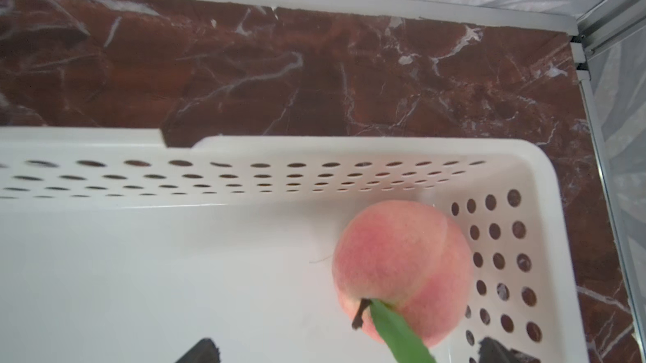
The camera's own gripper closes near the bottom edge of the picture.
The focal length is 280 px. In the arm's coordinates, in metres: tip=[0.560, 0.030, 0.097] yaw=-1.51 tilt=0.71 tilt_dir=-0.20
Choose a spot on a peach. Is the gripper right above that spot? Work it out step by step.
Peach: pixel (403, 251)
Going straight down, the gripper lands at: (319, 310)
Offset right in the picture ~ 0.031 m
Offset up in the picture ~ 0.032 m
Picture right, in the arm's axes = (cos(yaw), sin(yaw)) = (cos(-1.51), sin(-1.51)) = (0.061, -0.998)
Picture up, in the arm's axes = (-sin(yaw), cos(yaw)) = (0.998, 0.061)
Move = offset right * picture right + offset up * picture up = 0.031 * (0.061, -0.998) + 0.032 * (0.998, 0.061) = (0.034, -0.029) m
New position = tip + move = (0.560, 0.030) + (0.034, -0.029) = (0.594, 0.001) m
Distance to move = sqrt(0.034**2 + (-0.029)**2) = 0.045 m
Lined up (within 0.02 m)? 0.045 >= 0.02, so no
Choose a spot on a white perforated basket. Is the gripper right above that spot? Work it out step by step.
White perforated basket: pixel (109, 267)
Going straight down, the gripper lands at: (319, 310)
Offset right in the picture ~ -0.115 m
Offset up in the picture ~ 0.023 m
Picture right, in the arm's axes = (cos(yaw), sin(yaw)) = (cos(-1.51), sin(-1.51)) = (0.061, -0.998)
Picture up, in the arm's axes = (-sin(yaw), cos(yaw)) = (0.998, 0.061)
Move = offset right * picture right + offset up * picture up = -0.115 * (0.061, -0.998) + 0.023 * (0.998, 0.061) = (0.016, 0.116) m
New position = tip + move = (0.560, 0.030) + (0.016, 0.116) = (0.576, 0.146) m
Distance to move = sqrt(0.016**2 + 0.116**2) = 0.117 m
Lined up (within 0.02 m)? 0.117 >= 0.02, so no
